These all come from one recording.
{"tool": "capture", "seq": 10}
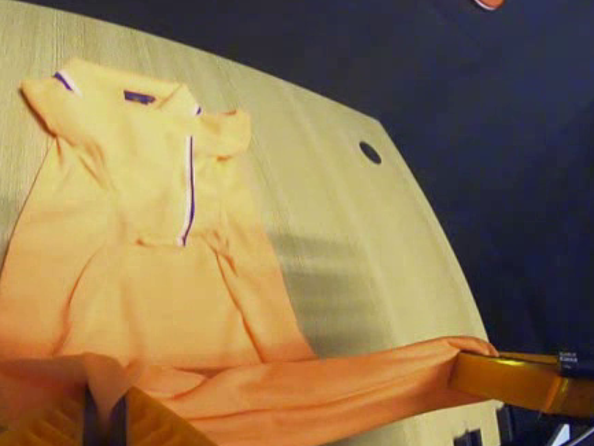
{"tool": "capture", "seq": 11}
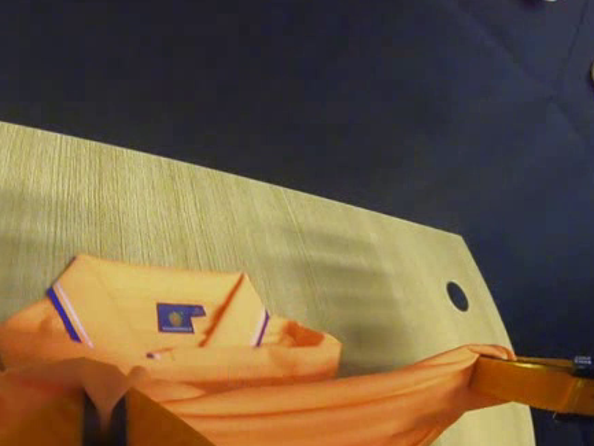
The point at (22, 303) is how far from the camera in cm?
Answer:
approx. 25.1 centimeters
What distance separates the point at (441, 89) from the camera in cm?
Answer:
approx. 40.9 centimeters
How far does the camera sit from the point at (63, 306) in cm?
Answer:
approx. 26.3 centimeters
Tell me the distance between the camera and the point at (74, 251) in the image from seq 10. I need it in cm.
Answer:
approx. 29.9 centimeters
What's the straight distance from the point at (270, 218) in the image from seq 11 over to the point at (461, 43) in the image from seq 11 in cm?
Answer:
approx. 28.8 centimeters
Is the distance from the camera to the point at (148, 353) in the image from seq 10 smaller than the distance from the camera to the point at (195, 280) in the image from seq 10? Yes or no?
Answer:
yes
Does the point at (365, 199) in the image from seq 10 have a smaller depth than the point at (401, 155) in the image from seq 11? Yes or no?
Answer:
no
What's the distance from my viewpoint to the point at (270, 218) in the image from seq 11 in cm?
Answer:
approx. 47.7 centimeters
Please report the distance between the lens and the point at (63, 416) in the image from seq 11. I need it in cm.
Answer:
approx. 10.6 centimeters
